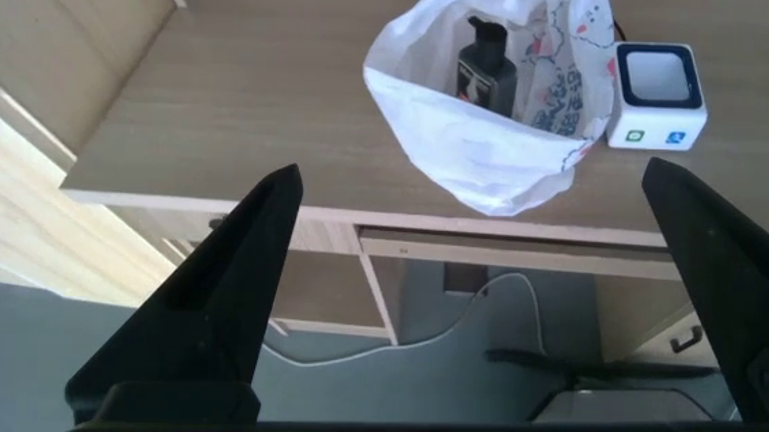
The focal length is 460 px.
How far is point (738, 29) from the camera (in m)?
0.637
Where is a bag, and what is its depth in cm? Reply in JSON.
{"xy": [500, 159], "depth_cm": 42.7}
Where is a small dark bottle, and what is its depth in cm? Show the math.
Position in the image: (485, 69)
Opposite edges: (458, 62), (515, 70)
Span in pixels = √((515 − 458)² + (70 − 62)²) = 58 px
Actual span ≈ 5.9 cm
Depth = focal length × actual span / span in pixels = 460 × 5.9 / 58 = 46.8 cm
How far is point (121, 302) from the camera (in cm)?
109.4
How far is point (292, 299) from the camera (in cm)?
104.7
